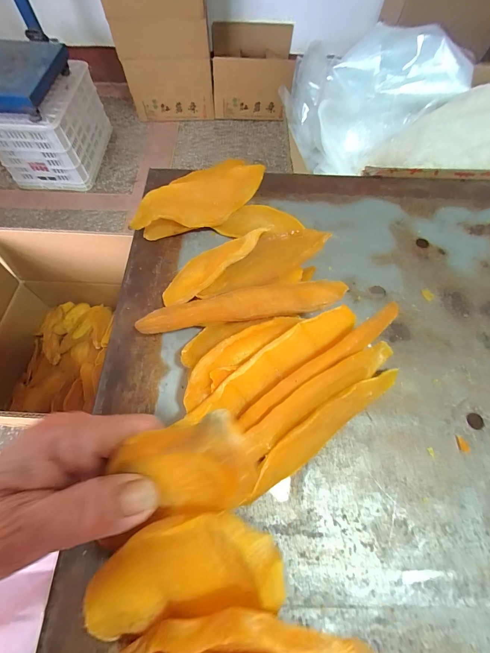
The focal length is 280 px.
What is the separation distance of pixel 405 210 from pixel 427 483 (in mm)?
293

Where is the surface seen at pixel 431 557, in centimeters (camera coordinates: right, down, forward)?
(13.4, 16.6, 20.2)

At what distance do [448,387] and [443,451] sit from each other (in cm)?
5.8

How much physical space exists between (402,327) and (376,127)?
0.404m

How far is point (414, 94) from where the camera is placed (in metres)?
0.476

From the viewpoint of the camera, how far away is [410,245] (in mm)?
322

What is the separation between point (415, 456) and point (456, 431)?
45 mm

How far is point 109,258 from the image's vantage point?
57.1cm

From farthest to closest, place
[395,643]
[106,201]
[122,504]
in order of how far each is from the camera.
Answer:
[106,201] > [395,643] > [122,504]

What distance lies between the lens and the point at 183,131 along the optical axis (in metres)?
1.612

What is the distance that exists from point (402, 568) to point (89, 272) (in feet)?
2.255

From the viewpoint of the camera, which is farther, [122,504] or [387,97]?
[387,97]

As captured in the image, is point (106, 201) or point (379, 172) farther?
point (106, 201)

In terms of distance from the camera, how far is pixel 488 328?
0.283 meters

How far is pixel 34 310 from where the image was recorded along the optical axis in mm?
687

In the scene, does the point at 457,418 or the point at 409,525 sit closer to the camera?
the point at 409,525

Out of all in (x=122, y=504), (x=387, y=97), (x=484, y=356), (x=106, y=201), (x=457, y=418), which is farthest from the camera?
(x=106, y=201)

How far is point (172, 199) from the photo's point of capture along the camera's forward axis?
28.8 cm

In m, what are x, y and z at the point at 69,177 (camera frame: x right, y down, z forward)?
(-0.819, -0.696, 1.315)

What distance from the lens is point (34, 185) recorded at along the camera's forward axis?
136.1 cm

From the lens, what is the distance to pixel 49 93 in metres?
1.137

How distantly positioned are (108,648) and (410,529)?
0.717 ft

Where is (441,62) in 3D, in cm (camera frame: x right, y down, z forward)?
(32.1, -43.1, 45.9)
